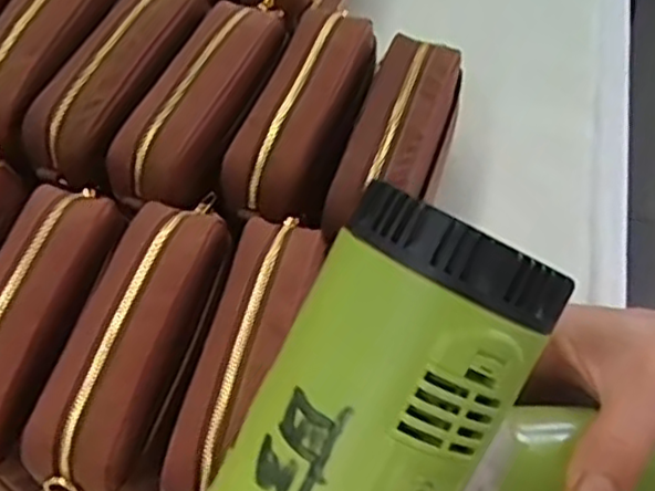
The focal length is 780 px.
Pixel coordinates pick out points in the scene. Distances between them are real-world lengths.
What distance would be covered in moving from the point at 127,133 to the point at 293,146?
11.1 centimetres

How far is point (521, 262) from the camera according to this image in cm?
20.7

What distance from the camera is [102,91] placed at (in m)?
0.54

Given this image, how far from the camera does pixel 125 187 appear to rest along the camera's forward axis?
53.4 cm

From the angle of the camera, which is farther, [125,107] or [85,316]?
[125,107]

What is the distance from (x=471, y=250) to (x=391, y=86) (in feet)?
1.18

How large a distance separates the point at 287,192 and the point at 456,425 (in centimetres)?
32.9

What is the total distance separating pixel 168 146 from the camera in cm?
52.2

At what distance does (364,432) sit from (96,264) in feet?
1.07

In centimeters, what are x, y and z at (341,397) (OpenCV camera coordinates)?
(0.4, 4.1, 21.3)

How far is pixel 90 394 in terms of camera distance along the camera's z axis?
43.8 cm

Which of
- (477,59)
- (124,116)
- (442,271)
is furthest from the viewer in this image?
(477,59)

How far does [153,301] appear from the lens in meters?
0.46

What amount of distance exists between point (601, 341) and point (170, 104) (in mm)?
357

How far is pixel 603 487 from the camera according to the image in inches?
9.83

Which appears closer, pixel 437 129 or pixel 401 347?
pixel 401 347

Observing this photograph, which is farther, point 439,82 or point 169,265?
point 439,82

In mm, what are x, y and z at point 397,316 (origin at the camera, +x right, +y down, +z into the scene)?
(19, 19, 208)

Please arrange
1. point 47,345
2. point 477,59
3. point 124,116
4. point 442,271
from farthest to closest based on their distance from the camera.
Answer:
1. point 477,59
2. point 124,116
3. point 47,345
4. point 442,271

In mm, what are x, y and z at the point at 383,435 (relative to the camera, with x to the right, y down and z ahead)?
(15, 51, 209)

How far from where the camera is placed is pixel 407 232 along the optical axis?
0.691ft

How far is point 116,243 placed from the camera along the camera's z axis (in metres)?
0.51

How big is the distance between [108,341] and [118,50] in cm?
22.5
